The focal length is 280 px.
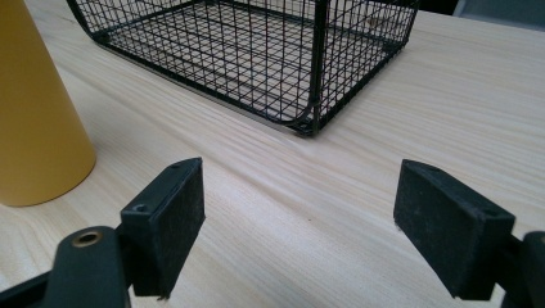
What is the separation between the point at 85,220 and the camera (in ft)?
0.530

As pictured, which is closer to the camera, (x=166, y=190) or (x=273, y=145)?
(x=166, y=190)

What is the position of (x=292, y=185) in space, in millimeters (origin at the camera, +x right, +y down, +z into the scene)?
(14, 20, 179)

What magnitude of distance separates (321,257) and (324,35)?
4.70 inches

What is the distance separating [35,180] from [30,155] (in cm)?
1.7

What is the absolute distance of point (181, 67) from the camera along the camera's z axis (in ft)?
0.944

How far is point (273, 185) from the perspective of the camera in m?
0.179

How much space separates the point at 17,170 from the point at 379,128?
233 millimetres

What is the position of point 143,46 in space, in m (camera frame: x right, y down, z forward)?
(-0.149, -0.126, 0.324)

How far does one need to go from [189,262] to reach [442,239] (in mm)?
117

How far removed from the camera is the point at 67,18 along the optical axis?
40.3 cm

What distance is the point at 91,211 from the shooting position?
0.546 feet

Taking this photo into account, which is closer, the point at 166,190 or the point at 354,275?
the point at 166,190

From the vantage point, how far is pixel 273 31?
13.87 inches

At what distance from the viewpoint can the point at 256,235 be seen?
154mm

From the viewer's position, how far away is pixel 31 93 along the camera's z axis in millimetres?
137

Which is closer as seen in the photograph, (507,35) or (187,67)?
(187,67)

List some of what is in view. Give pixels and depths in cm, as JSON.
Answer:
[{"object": "cup", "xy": [35, 122], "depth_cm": 14.2}]
